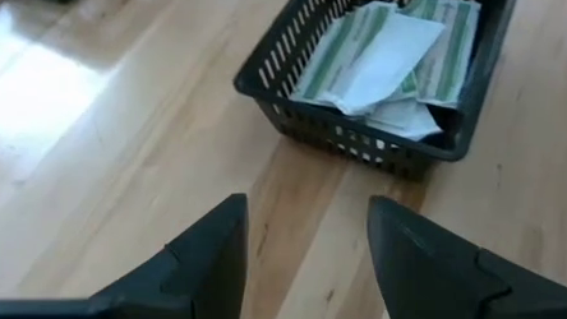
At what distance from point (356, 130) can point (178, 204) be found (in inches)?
4.14

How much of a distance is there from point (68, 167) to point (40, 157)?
0.023 meters

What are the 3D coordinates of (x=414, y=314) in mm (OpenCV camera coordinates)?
(24, 29, 78)

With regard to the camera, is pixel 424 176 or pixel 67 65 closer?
pixel 424 176

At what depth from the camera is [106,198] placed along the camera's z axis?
0.233m

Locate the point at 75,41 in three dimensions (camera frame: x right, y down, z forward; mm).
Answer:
(-160, -91, 310)

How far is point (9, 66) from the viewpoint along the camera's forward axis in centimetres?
30.3

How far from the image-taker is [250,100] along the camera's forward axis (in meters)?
0.261

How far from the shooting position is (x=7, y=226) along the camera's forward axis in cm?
23.0

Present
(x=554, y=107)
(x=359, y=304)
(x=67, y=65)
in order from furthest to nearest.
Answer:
(x=67, y=65), (x=554, y=107), (x=359, y=304)

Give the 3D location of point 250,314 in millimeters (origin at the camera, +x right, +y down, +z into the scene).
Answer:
(-15, 71, 191)

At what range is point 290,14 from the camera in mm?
231

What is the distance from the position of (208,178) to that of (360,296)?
102mm

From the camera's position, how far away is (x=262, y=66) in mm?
218

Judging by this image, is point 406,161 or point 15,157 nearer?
point 406,161

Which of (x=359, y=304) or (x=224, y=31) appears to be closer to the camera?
(x=359, y=304)

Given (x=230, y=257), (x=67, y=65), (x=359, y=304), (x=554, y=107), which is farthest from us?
(x=67, y=65)

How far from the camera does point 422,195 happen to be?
0.213 metres

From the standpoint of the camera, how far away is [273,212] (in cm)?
21.7

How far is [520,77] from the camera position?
247 mm

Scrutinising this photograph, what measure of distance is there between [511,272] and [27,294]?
0.224 meters

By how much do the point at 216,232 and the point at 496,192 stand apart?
0.176m

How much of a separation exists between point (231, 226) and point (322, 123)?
0.121 meters
